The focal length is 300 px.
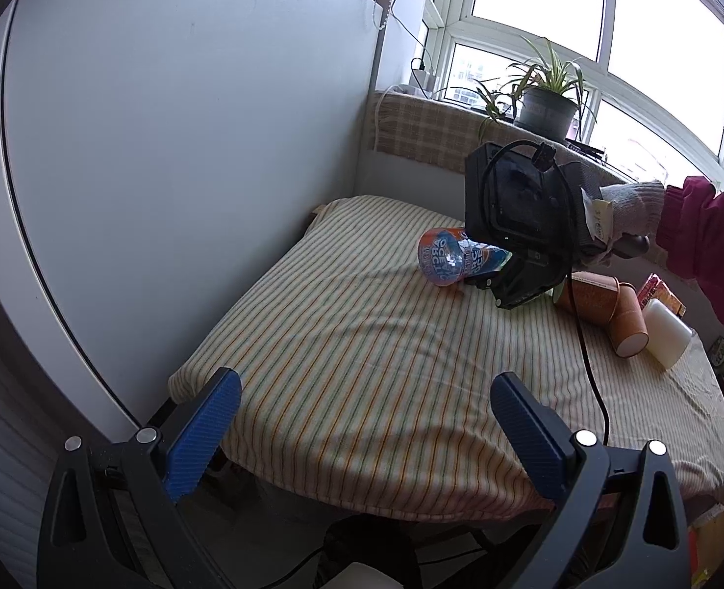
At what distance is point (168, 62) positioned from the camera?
0.152 meters

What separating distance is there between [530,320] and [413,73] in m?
0.640

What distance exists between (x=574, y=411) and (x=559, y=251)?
0.152 m

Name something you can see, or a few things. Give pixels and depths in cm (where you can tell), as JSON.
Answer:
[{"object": "white cup", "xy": [666, 333]}, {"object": "white wall panel", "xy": [190, 148], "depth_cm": 22.6}, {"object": "cable", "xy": [589, 370]}, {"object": "potted plant", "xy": [546, 107], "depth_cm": 47.8}]

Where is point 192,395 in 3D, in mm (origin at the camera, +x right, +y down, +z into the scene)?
(-147, 88, 222)

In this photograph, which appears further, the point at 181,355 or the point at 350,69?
the point at 350,69

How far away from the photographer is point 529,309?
33.5 centimetres

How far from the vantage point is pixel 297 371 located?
225 millimetres

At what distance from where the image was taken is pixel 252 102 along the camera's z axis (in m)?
0.269

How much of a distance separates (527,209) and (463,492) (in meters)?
0.211

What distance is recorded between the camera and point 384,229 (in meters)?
0.427

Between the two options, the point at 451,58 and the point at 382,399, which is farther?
the point at 451,58

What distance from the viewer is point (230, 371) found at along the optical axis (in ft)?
0.328

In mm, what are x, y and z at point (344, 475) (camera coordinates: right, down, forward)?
(-12, 121, 176)

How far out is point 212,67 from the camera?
19.7cm

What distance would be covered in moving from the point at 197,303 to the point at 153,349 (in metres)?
0.078

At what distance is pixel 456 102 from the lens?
3.540ft

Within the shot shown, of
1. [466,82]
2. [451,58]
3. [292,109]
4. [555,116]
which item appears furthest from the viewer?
[466,82]
